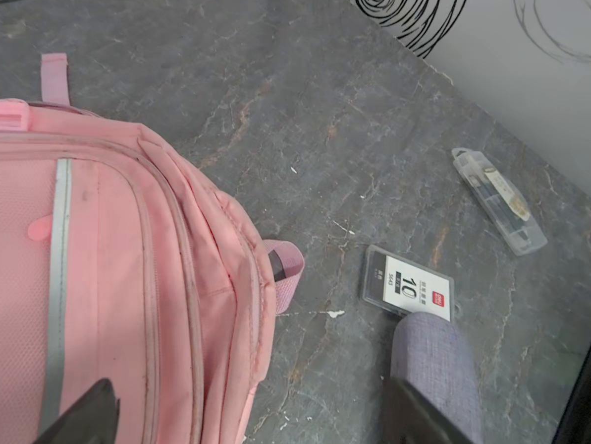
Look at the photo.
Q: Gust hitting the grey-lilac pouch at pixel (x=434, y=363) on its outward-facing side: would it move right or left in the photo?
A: left
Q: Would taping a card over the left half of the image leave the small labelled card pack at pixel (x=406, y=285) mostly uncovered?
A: yes
